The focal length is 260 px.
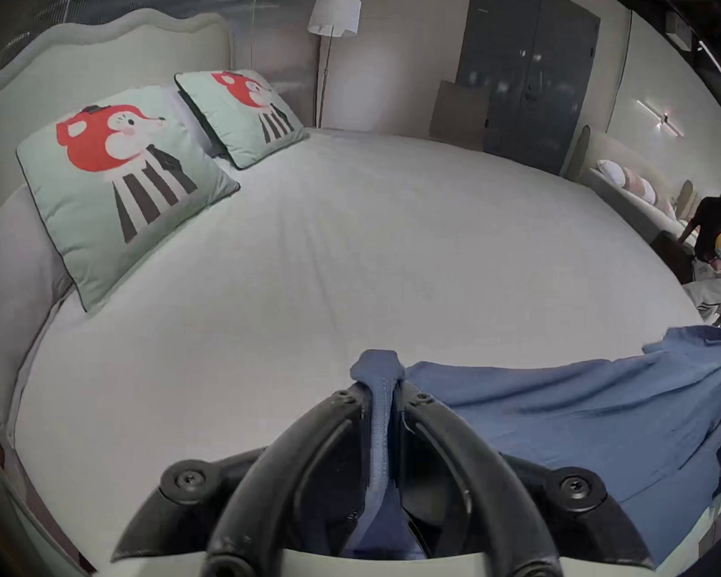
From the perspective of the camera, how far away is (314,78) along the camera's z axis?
1854mm

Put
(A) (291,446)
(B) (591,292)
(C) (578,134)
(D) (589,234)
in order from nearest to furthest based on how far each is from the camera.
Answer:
(A) (291,446), (B) (591,292), (D) (589,234), (C) (578,134)

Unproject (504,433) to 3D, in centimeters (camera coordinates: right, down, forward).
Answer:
(11.3, 12.0, 16.3)

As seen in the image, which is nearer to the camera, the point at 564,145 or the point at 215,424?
the point at 215,424

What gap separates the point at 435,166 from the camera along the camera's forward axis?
706mm

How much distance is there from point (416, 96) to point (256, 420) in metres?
2.70

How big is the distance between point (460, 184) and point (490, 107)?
2224mm

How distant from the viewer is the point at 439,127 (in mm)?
1474

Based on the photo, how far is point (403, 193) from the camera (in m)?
0.53

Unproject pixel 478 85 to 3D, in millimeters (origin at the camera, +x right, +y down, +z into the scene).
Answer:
(1096, -1976, 1758)

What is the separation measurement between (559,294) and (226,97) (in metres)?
0.96

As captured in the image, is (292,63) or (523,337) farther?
(292,63)

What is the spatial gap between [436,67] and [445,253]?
97.40 inches

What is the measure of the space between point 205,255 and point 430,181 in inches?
21.12

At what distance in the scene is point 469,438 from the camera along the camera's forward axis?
6.4cm

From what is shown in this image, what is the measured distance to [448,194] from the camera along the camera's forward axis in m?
0.55

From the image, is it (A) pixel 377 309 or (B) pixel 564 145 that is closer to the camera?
(A) pixel 377 309

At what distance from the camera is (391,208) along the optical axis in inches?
18.69

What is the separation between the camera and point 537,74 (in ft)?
4.84

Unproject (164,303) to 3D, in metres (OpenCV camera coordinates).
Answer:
(-0.268, 0.023, 0.284)

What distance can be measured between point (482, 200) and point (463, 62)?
230.1 centimetres

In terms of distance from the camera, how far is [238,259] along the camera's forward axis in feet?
1.15

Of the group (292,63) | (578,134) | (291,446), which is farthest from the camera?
(578,134)
